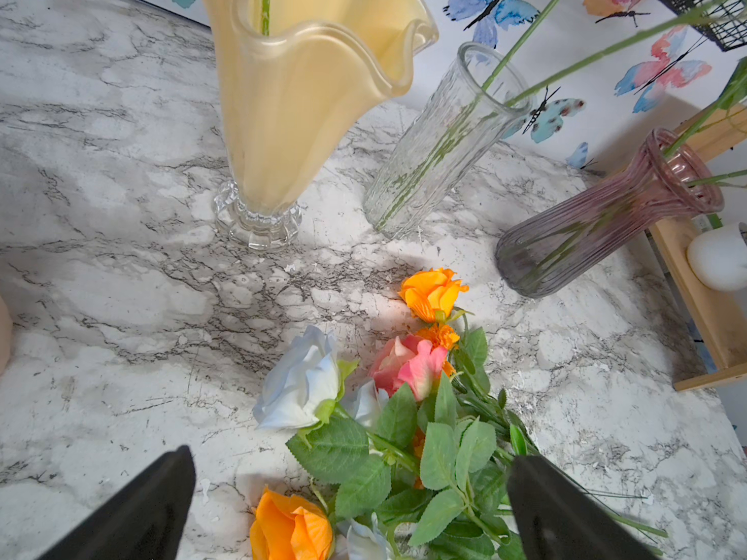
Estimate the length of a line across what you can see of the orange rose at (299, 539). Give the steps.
Physical size ≈ 6.0 cm
Edges: (250, 529), (331, 546)
Size in the image = √((331 - 250)² + (546 - 529)²) = 83 px
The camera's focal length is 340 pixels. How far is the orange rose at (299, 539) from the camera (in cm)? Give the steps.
Distance = focal length × physical size / size in the image = 340 × 6.0 / 83 = 24.6 cm
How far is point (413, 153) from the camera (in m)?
0.34
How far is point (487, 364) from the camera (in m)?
0.41
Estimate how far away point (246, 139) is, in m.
0.23
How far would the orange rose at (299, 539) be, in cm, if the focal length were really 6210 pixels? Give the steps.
Distance = focal length × physical size / size in the image = 6210 × 6.0 / 83 = 448.9 cm
